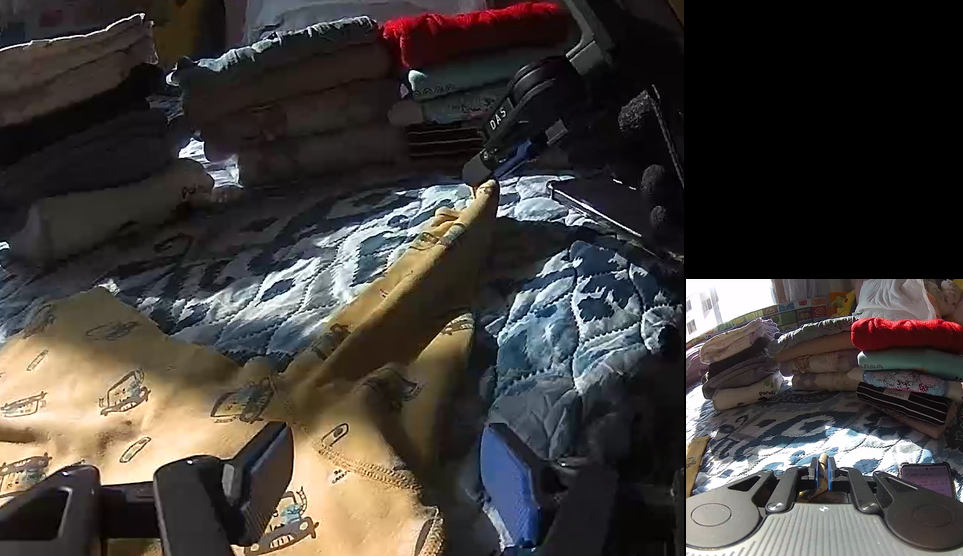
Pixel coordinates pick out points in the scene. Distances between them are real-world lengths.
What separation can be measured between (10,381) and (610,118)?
1.288 ft

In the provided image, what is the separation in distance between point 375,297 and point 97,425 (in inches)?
6.90

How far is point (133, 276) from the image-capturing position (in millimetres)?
436

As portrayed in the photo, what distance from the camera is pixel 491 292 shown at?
34.1 cm

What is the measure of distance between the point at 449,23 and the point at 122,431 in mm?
478

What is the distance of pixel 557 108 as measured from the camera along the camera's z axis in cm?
29.1

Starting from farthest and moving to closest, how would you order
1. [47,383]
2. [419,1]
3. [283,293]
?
1. [419,1]
2. [283,293]
3. [47,383]

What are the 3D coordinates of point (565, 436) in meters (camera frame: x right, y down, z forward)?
(0.098, 0.070, 0.231)

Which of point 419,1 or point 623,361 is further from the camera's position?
point 419,1

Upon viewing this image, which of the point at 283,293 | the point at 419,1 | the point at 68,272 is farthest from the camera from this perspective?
the point at 419,1

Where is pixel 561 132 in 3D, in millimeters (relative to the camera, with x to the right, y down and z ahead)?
(127, -87, 309)

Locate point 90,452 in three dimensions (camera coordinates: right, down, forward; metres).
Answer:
(-0.124, 0.083, 0.249)

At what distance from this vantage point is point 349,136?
2.044 ft

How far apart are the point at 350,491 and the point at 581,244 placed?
25.8 cm

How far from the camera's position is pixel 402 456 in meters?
0.226

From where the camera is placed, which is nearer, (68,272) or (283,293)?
(283,293)

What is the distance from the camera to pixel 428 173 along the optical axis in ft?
1.876

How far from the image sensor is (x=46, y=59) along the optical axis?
50.2 centimetres

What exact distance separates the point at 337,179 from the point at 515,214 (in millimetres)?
218

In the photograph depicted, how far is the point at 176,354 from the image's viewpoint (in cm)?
31.1

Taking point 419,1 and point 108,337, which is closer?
point 108,337

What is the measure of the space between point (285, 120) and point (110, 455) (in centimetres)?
44.1

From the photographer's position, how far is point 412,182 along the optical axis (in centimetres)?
55.0
